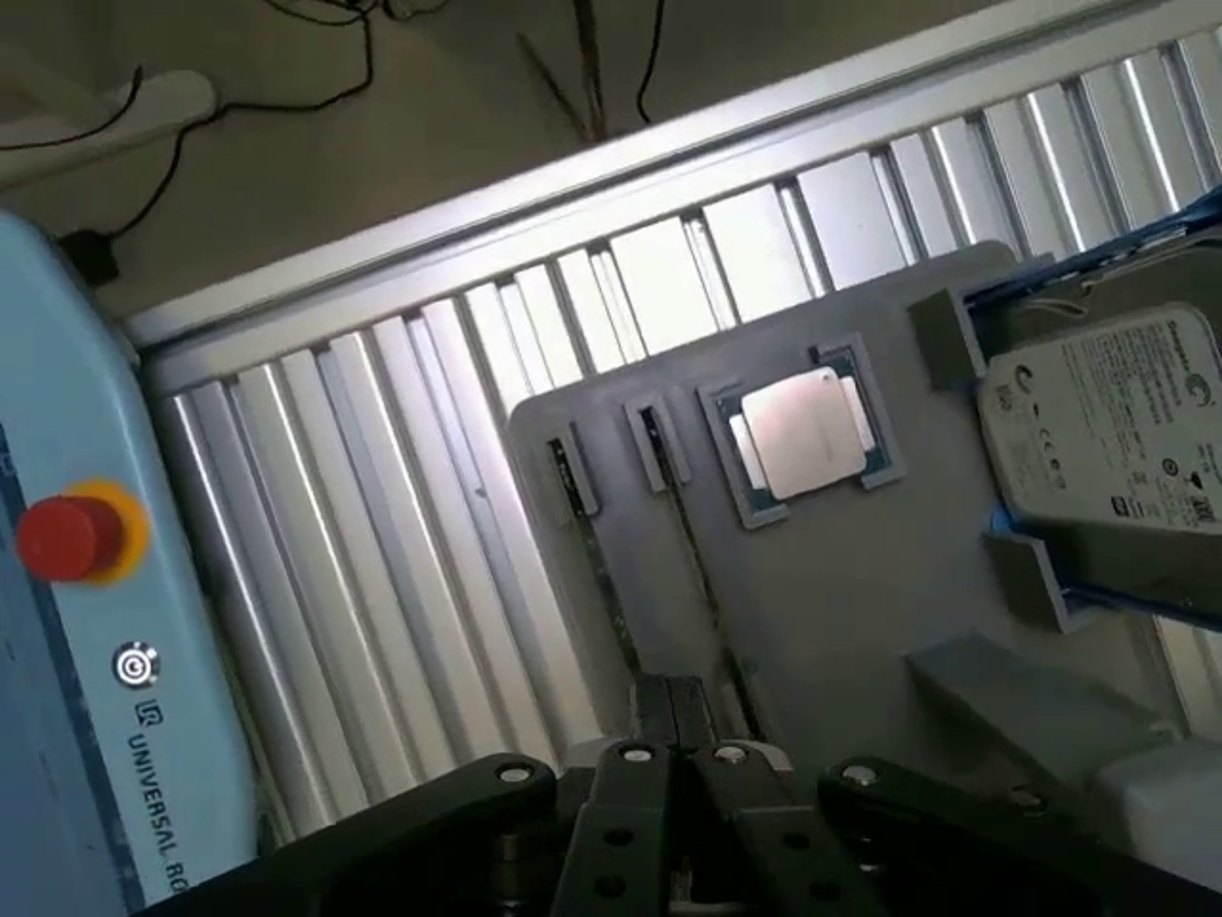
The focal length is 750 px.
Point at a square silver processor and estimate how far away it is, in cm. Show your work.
Position in the image: (799, 419)
Endpoints: (755, 449), (863, 413)
Span in pixels = √((863 − 755)² + (449 − 413)²) = 114 px
Real span ≈ 4.3 cm
Depth = focal length × real span / span in pixels = 750 × 4.3 / 114 = 28.3 cm
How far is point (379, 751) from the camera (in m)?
0.308
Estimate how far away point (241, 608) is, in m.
0.308
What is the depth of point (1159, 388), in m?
0.190
